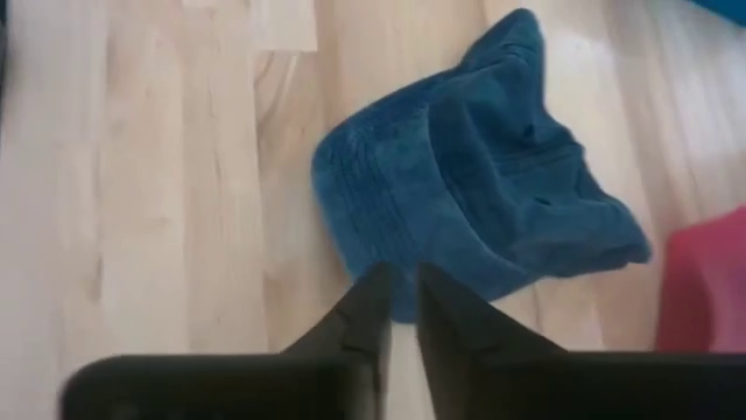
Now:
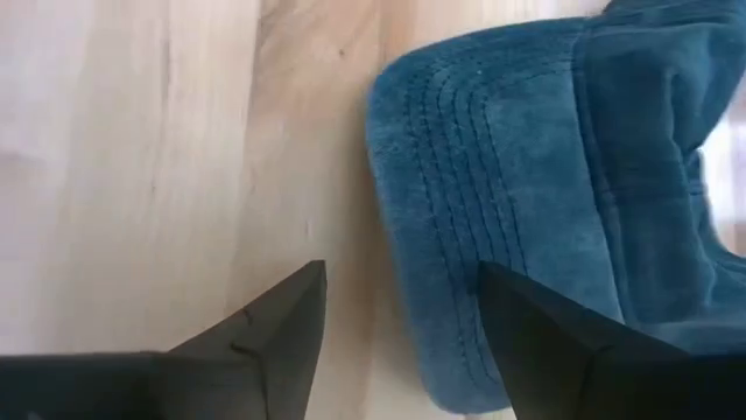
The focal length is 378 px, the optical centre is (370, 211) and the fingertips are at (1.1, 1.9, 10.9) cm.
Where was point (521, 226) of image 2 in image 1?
[400, 208]
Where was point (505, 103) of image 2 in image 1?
[386, 142]
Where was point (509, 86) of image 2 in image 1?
[389, 132]
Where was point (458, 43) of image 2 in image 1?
[363, 113]
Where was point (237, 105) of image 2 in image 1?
[253, 172]
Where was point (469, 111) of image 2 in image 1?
[365, 153]
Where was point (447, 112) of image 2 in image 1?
[353, 156]
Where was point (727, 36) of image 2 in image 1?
[503, 70]
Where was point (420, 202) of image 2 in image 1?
[341, 206]
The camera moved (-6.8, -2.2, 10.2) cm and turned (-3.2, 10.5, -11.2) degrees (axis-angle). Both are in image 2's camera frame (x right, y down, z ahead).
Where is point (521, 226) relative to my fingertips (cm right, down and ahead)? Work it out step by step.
In image 1: (400, 208)
Lens distortion: small
Corrected for the turn = (400, 208) rotated by (3.2, -10.5, 11.2) degrees = (333, 186)
Parallax in x = 333 - 521 = -188 px
Pixels from centre = 333 - 370 = -37 px
Depth = (focal length * move right - pixels from centre * move ahead) / parallax = (378 * (-6.8) - (-37) * 10.2) / (-188) = (-2570.4 - (-377.4)) / (-188) = -2193 / (-188) = 11.7 cm
Right of the camera = (x - centre x) * depth / focal length = (521 - 370) * 11.7 / 378 = 4.7 cm
Down from the camera = (y - centre y) * depth / focal length = (226 - 211) * 11.7 / 378 = 0.5 cm
Offset = (right, down, depth) - fingertips = (4.7, 0.5, 11.7) - (1.1, 1.9, 10.9) = (3.6, -1.4, 0.8) cm
Between the fingers? maybe
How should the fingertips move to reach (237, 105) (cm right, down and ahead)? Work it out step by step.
In image 1: (253, 172)
Lens distortion: small
Corrected for the turn = (253, 172) rotated by (3.2, -10.5, 11.2) degrees = (184, 116)
Parallax in x = 184 - 237 = -53 px
Pixels from centre = 184 - 370 = -186 px
Depth = (focal length * move right - pixels from centre * move ahead) / parallax = (378 * (-6.8) - (-186) * 10.2) / (-53) = (-2570.4 - (-1897.2)) / (-53) = -673.2 / (-53) = 12.7 cm
Right of the camera = (x - centre x) * depth / focal length = (237 - 370) * 12.7 / 378 = -4.5 cm
Down from the camera = (y - centre y) * depth / focal length = (105 - 211) * 12.7 / 378 = -3.6 cm
Offset = (right, down, depth) - fingertips = (-4.5, -3.6, 12.7) - (1.1, 1.9, 10.9) = (-5.6, -5.5, 1.8) cm
Between the fingers? no
